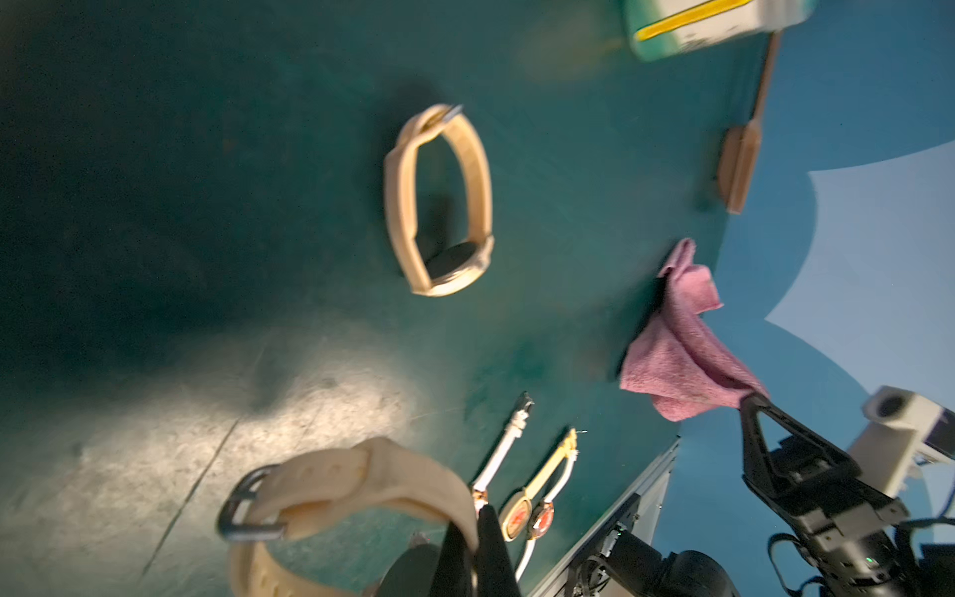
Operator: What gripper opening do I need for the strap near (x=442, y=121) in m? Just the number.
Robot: 0.046
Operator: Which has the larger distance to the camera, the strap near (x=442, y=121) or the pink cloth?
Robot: pink cloth
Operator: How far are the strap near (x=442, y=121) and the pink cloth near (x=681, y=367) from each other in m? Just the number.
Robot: 0.322
